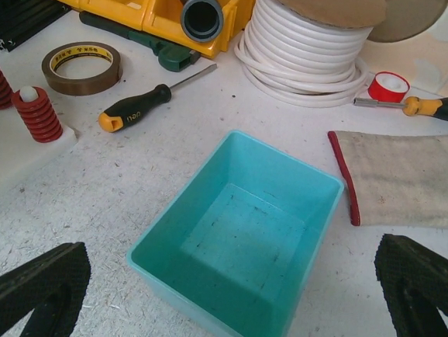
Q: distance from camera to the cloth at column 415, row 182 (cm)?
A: ~32.2 centimeters
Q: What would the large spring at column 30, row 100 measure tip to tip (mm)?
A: ~61 millimeters
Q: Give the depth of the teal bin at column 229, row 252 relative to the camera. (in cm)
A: ~26.9 centimeters
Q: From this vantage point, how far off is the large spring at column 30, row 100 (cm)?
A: ~28.1 centimeters
